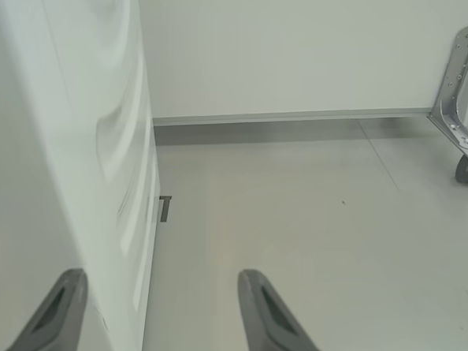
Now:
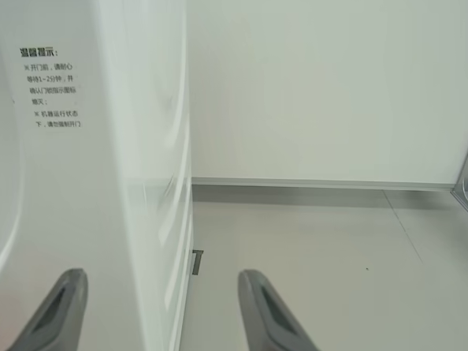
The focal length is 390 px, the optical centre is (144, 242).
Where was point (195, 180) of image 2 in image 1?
[156, 120]
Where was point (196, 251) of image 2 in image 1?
[164, 197]
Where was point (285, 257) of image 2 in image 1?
[258, 196]
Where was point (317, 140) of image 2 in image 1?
[287, 67]
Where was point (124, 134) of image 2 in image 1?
[21, 18]
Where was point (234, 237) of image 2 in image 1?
[204, 180]
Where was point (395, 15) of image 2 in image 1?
out of view
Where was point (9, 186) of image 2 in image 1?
out of view
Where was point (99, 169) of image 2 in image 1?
out of view
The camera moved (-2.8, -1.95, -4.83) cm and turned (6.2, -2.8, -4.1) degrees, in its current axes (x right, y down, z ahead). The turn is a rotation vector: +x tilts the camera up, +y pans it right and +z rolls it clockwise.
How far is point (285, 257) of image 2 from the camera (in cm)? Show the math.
Match in image 1: (258, 196)
Lens distortion: small
With the camera's turn undone = (258, 196) rotated by (-6.2, 2.8, 4.1) degrees = (280, 247)
Shift in y = 247 - 257 = -10 px
Pixels from centre = 247 - 242 = 5 px
Depth = (focal length × move down - pixels from centre × move ahead) / shift = (390 × (-1.95) - 5 × (-4.83)) / (-10) = (-760.5 - (-24.15)) / (-10) = -736.35 / (-10) = 73.6 cm
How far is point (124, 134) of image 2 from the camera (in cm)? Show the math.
Match in image 1: (21, 18)
Lens distortion: small
With the camera's turn undone = (21, 18) rotated by (-6.2, 2.8, 4.1) degrees = (61, 67)
Shift in y = 67 - 134 = -67 px
Pixels from centre = 67 - 242 = -175 px
Depth = (focal length × move down - pixels from centre × move ahead) / shift = (390 × (-1.95) - (-175) × (-4.83)) / (-67) = (-760.5 - 845.25) / (-67) = -1605.75 / (-67) = 24.0 cm
